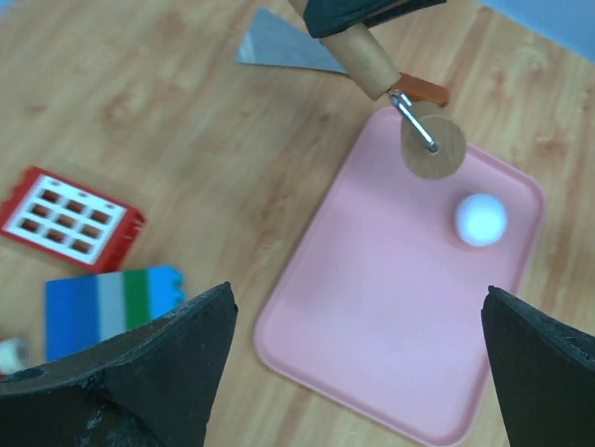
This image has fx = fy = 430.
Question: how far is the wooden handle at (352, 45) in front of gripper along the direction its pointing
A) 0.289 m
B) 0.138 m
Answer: B)

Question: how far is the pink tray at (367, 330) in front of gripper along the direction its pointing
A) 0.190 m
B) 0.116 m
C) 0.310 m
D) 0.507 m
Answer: B)

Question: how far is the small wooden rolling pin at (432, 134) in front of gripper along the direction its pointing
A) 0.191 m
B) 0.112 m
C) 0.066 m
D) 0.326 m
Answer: B)

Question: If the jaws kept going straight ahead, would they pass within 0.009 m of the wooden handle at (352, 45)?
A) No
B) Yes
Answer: A)

